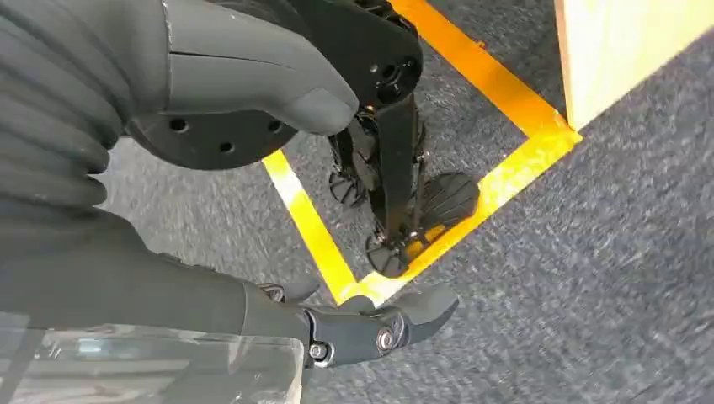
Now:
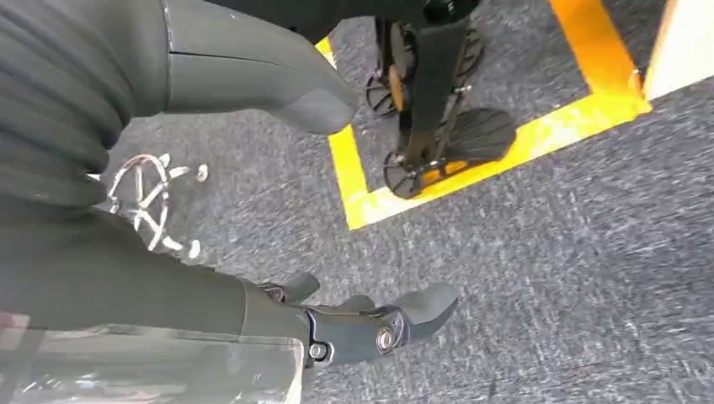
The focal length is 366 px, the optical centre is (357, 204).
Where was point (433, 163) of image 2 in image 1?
[413, 235]
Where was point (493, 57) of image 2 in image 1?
[435, 131]
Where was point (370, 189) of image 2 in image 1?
[358, 279]
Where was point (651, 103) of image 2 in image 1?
[580, 132]
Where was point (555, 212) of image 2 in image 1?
[540, 248]
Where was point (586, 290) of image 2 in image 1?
[601, 314]
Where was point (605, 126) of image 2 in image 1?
[552, 161]
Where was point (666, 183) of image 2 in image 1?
[623, 194]
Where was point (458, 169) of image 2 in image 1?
[437, 234]
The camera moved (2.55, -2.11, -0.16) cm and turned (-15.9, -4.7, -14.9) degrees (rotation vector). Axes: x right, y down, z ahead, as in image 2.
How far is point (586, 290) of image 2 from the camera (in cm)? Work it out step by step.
Match in image 1: (601, 314)
Lens distortion: small
Without the rotation = (601, 314) rotated by (15.9, 4.7, 14.9) degrees = (604, 275)
Shift in x = 604 - 586 = 18 px
Pixels from centre = 604 - 357 = 247 px
Depth = (focal length * move right - pixels from centre * move ahead) / shift = (366 * 2.55 - 247 * (-0.16)) / 18 = (933.3 - (-39.52)) / 18 = 972.82 / 18 = 54.0 cm
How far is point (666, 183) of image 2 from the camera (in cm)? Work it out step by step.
Match in image 1: (623, 194)
Lens distortion: small
Without the rotation = (623, 194) rotated by (15.9, 4.7, 14.9) degrees = (685, 167)
Shift in x = 685 - 666 = 19 px
Pixels from centre = 685 - 357 = 328 px
Depth = (focal length * move right - pixels from centre * move ahead) / shift = (366 * 2.55 - 328 * (-0.16)) / 19 = (933.3 - (-52.48)) / 19 = 985.78 / 19 = 51.9 cm
